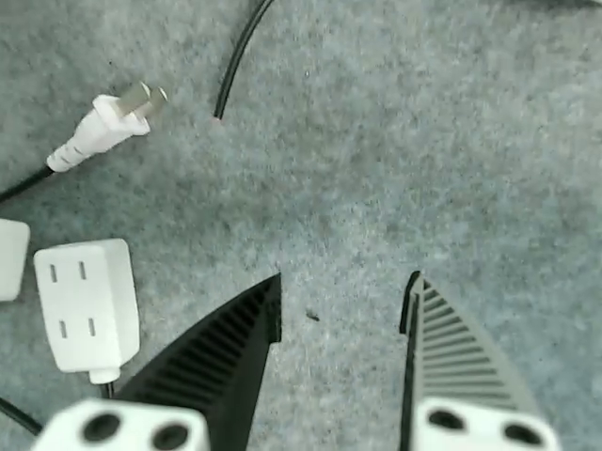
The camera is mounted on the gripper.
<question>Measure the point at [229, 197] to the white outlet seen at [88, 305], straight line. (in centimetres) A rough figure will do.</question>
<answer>about 7 centimetres</answer>
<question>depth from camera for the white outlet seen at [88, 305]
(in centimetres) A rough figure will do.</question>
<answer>about 16 centimetres</answer>
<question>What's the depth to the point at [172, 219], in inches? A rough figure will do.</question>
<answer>about 6 inches</answer>
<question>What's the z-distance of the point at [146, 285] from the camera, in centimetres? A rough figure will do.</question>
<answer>about 17 centimetres</answer>
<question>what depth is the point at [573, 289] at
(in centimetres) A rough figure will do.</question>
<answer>about 15 centimetres</answer>
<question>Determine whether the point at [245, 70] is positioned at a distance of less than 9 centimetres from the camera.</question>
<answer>no</answer>
